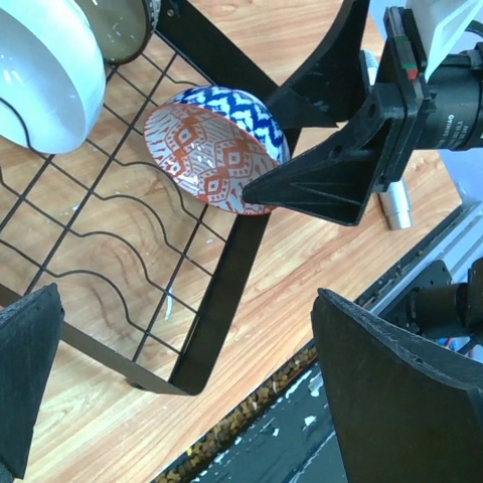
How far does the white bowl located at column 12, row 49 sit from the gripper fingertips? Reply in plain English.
About 23.4cm straight-line.
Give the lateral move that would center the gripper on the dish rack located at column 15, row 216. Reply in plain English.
12.7cm to the left, approximately.
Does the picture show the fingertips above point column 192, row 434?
Yes.
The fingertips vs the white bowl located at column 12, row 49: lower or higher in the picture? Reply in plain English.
The fingertips are lower in the picture.
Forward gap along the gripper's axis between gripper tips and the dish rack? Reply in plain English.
The dish rack is 13.5cm ahead.
